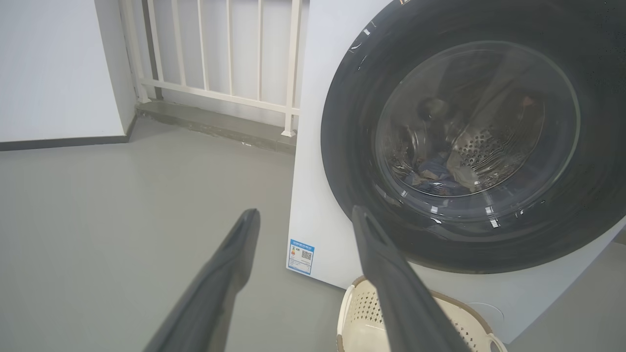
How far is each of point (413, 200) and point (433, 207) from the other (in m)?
0.040

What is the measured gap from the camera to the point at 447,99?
385 mm

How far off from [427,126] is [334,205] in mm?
237

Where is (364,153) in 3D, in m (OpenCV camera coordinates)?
(0.093, -0.066, 0.445)

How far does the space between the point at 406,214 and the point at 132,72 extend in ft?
6.151

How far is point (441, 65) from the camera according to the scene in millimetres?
358

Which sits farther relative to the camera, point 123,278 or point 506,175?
point 123,278

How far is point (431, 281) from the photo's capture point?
0.532 m

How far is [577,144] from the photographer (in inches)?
13.26

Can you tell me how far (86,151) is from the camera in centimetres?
117.9

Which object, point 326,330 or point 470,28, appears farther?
point 326,330

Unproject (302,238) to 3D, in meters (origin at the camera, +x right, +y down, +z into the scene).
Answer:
(-0.029, 0.125, 0.598)

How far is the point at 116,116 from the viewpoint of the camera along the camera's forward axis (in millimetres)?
1248

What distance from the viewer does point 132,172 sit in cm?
105.5

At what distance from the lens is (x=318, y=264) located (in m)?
0.625

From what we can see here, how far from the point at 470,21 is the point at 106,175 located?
1.332 meters

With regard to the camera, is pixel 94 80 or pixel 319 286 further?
pixel 94 80

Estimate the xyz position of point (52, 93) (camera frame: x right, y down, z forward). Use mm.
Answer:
(-1297, -473, 1094)

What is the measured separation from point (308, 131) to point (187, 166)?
3.042 feet

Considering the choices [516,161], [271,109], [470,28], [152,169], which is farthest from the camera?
[271,109]

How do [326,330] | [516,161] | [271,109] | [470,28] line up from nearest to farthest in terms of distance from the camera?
[470,28]
[516,161]
[326,330]
[271,109]

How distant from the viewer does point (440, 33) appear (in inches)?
12.63

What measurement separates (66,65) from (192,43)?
1.992 feet
